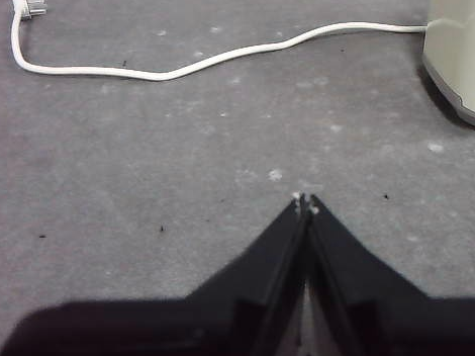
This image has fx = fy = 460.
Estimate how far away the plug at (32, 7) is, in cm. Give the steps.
Real size ≈ 4.5 cm
Edges: (13, 7), (46, 7)
Size in pixels = 46 − 13 = 33 px
Depth = focal length × real size ÷ size in pixels = 460 × 4.5 ÷ 33 = 62.7 cm
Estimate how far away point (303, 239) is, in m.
0.111
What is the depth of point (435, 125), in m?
0.374
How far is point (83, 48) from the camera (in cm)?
52.7
